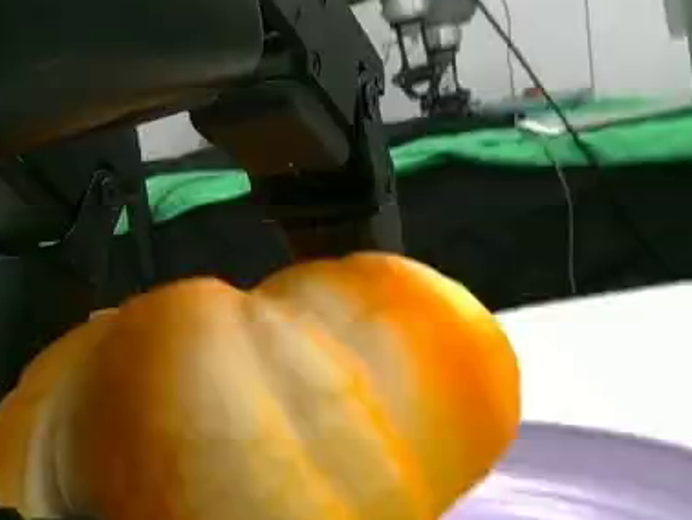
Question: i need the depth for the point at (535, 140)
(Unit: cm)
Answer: 78.7 cm

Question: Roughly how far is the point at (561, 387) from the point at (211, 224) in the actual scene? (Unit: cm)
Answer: 48.1 cm

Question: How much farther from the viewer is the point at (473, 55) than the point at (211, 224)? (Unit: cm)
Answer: 115.4 cm

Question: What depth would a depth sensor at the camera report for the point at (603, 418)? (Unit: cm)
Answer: 31.5 cm

